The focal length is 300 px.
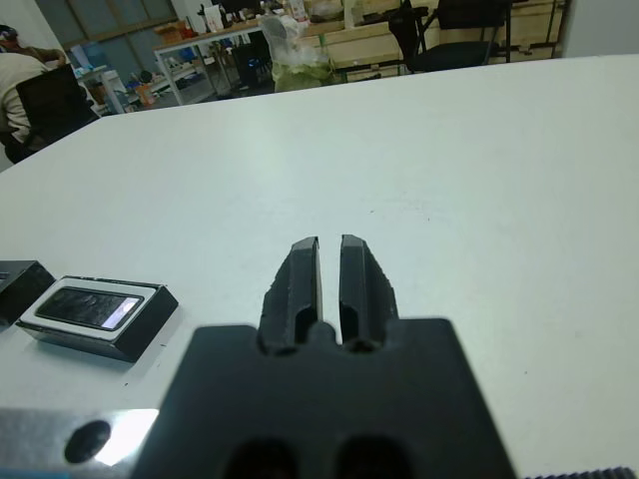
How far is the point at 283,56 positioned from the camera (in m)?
2.242

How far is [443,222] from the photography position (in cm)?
23.2

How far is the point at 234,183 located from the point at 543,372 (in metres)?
0.336

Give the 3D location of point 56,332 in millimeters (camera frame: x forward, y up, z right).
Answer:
(195, -51, -183)

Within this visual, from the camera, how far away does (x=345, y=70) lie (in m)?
2.386

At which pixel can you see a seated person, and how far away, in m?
(22,75), 1.644 m

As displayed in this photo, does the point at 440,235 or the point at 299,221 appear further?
the point at 299,221

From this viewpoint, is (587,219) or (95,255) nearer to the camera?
(587,219)

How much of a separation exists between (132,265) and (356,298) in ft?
0.879

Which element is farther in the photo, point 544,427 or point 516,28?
point 516,28

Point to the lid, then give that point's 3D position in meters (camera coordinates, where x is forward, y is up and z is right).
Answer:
[20,283], at (0.252, -0.024, -0.271)

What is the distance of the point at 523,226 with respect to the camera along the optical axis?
0.696 feet

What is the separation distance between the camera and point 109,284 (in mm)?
217

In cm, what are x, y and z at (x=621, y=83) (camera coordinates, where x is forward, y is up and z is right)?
(35.0, 21.4, 36.0)

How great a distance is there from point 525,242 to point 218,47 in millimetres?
4678

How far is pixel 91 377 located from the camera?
0.188 metres

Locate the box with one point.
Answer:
(99, 315)

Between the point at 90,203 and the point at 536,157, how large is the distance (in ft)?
1.726

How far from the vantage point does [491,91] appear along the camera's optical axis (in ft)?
1.318

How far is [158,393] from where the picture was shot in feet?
0.562
